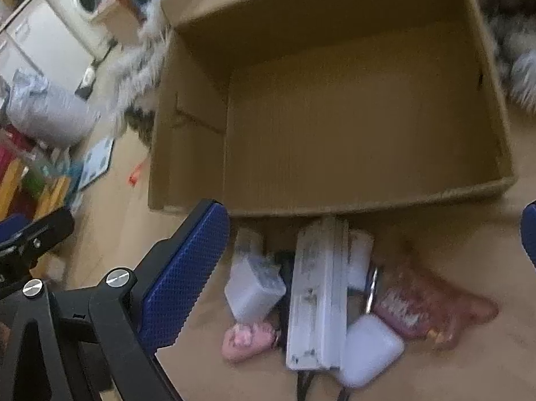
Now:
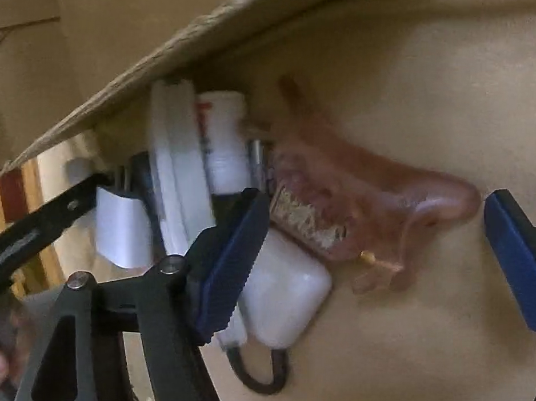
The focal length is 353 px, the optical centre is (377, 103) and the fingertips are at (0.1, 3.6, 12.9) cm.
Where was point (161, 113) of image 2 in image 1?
[330, 235]
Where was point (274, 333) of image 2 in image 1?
[355, 374]
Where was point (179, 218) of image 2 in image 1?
[330, 297]
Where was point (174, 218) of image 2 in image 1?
[328, 296]
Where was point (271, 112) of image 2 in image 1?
[391, 251]
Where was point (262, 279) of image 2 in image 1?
[362, 337]
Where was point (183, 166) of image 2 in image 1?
[337, 268]
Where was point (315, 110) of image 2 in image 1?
[419, 254]
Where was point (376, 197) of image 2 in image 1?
[446, 301]
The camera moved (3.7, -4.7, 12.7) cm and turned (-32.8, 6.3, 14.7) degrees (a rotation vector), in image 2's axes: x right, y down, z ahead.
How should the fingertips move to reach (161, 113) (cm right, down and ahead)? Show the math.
Same point in image 1: (330, 235)
Lens distortion: too large to triangulate
Depth by eye ≈ 13.0 cm
Right of the camera ≈ -9.2 cm
Down from the camera ≈ 0.4 cm
From the fingertips = (right, down, depth) - fingertips = (-9.2, 0.4, 13.0) - (0.1, 3.6, 12.9) = (-9.3, -3.2, 0.1) cm
Would the fingertips close on that exact spot? no
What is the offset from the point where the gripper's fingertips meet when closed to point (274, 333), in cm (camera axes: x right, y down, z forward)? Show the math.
Same point in image 1: (355, 374)
Lens distortion: too large to triangulate
Depth by eye ≈ 12.6 cm
Right of the camera ≈ -4.5 cm
Down from the camera ≈ 10.1 cm
From the fingertips = (right, down, depth) - fingertips = (-4.5, 10.1, 12.6) - (0.1, 3.6, 12.9) = (-4.6, 6.5, -0.3) cm
Would the fingertips close on that exact spot? no
